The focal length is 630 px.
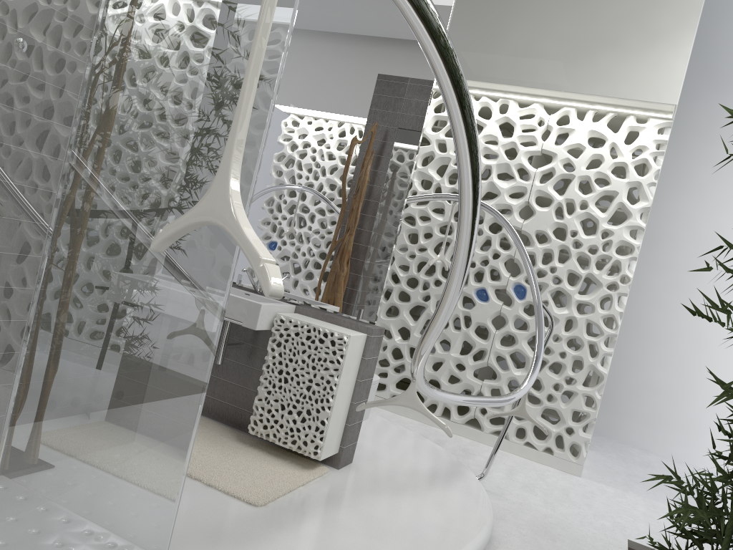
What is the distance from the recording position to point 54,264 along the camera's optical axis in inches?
61.4

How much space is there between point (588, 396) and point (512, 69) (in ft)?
9.61

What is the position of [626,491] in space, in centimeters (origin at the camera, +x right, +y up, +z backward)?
(218, -181, -531)

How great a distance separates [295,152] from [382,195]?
68cm

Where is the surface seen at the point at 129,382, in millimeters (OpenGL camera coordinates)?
(-711, -321, -1903)

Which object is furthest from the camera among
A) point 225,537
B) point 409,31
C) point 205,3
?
point 409,31

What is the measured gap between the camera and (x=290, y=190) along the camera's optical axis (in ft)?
13.3

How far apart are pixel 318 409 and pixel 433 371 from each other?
2.41 meters

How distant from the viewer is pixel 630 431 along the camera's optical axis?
7.35 metres

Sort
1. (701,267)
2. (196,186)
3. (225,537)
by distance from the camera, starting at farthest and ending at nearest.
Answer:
1. (701,267)
2. (225,537)
3. (196,186)

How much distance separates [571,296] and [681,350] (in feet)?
8.33

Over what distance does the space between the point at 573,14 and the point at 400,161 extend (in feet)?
8.49

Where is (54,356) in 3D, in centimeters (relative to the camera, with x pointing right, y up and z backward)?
(-80, -21, -163)

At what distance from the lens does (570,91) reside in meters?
5.25

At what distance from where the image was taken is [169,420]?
212 centimetres

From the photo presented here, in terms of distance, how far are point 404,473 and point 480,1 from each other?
4.07 meters

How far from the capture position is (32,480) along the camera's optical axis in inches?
65.2

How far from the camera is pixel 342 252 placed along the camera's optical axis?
154 inches

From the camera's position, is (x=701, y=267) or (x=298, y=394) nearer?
(x=298, y=394)

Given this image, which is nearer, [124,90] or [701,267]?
[124,90]

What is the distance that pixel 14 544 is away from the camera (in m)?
1.65

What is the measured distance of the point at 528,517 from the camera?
4121 mm

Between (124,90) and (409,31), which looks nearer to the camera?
(124,90)
